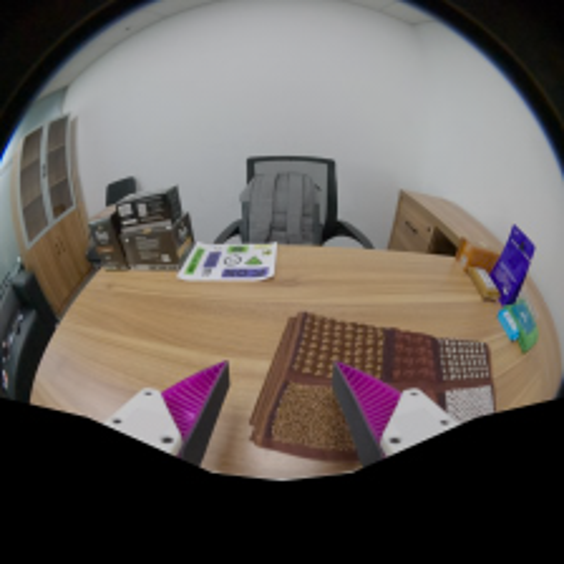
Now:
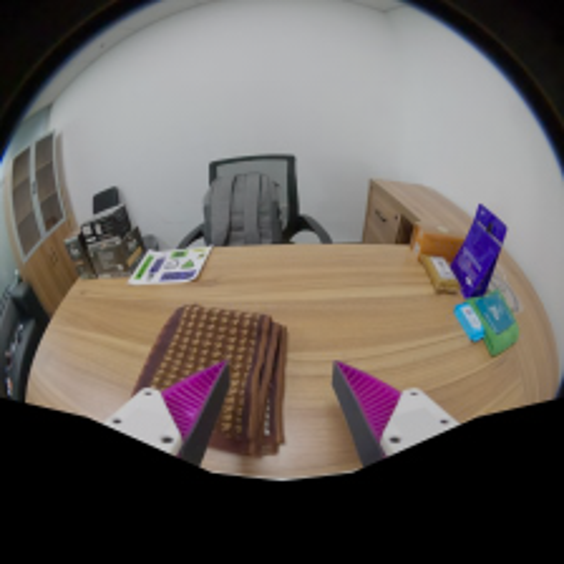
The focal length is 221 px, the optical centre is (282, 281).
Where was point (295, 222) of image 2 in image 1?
[333, 227]
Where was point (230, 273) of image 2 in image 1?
[308, 273]
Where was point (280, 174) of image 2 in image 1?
[321, 178]
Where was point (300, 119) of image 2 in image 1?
[333, 125]
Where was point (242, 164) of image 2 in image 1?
[282, 164]
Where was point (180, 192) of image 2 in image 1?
[203, 188]
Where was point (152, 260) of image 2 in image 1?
[203, 254]
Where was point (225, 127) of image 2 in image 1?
[256, 125]
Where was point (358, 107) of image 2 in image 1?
[388, 117]
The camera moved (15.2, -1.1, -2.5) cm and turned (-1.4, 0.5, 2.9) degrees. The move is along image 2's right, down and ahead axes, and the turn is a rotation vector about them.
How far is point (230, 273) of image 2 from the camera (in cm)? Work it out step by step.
Same point in image 1: (308, 273)
Lens distortion: small
With the camera's turn undone = (308, 273) rotated by (1.4, -0.5, -2.9) degrees = (306, 266)
Shift in x = 306 - 230 = 76 px
Pixels from centre = 306 - 282 = 24 px
Depth = (focal length * move right - pixels from centre * move ahead) / shift = (221 * 15.2 - 24 * (-2.5)) / 76 = (3359.2 - (-60)) / 76 = 3419.2 / 76 = 45.0 cm
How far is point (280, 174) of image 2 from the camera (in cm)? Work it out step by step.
Same point in image 1: (321, 178)
Lens distortion: too large to triangulate
Estimated depth: about 93.5 cm
